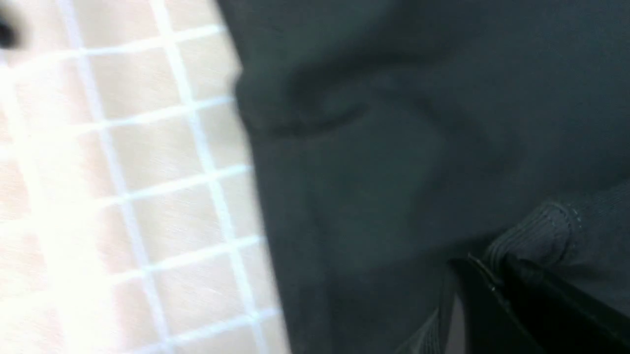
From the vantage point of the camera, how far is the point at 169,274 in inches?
9.59

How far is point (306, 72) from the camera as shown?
0.797 ft

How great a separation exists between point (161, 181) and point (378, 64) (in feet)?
0.45

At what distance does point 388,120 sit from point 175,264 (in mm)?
143

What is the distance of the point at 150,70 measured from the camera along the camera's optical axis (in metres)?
0.25

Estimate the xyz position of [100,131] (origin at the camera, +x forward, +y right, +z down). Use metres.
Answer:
(0.242, -0.117, -0.028)

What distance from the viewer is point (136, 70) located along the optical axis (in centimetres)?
25.3

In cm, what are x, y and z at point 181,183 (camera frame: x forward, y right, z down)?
(24.9, -7.6, 0.1)

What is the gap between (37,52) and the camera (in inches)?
9.70

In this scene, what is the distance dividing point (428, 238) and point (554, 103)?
4.21 inches

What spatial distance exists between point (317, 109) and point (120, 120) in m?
0.11

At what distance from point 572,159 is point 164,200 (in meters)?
0.23

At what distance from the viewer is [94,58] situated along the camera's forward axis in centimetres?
24.6

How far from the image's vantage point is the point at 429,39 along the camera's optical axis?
0.25 meters

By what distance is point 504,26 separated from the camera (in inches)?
10.16

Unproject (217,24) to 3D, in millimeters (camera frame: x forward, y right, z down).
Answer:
(260, -58, -92)

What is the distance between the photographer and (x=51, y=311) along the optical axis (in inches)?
9.50

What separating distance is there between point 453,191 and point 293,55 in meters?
0.12
